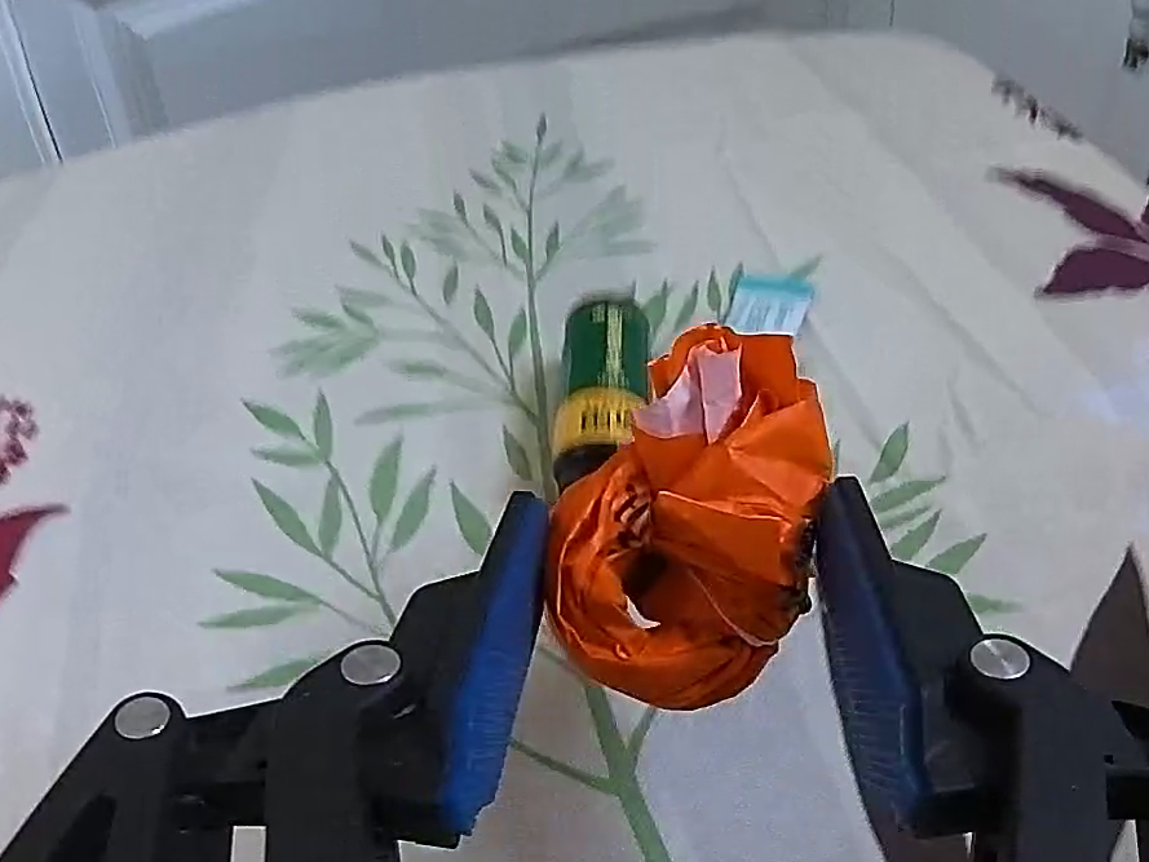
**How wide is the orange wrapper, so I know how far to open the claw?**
About 3.5 centimetres across.

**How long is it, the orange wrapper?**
Estimated 5.8 centimetres.

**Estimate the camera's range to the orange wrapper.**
Estimated at 10.6 centimetres.

